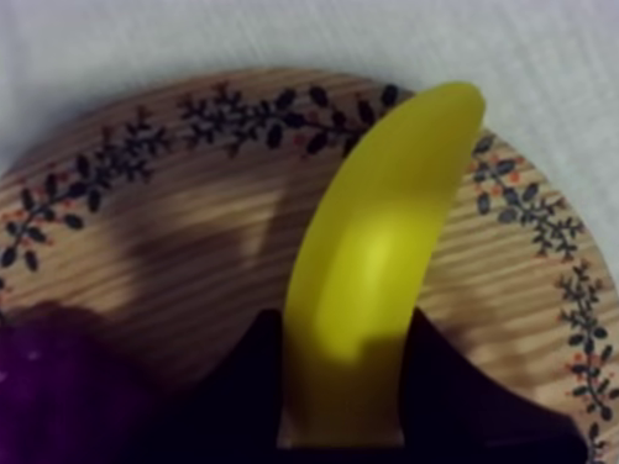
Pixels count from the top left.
Input: Checking: how far is the point at (x=341, y=342) from my camera right now? Measure in mm. A rough figure will do. Answer in JSON.
Output: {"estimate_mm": 108}
Input: Along the viewing direction, how far away is the point at (x=115, y=54)? Measure in mm. A rough figure will do. Answer in JSON.
Output: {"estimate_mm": 173}
Input: Estimate depth: the point at (x=551, y=309). Measure in mm. A rough figure will do. Answer in JSON.
Output: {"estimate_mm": 168}
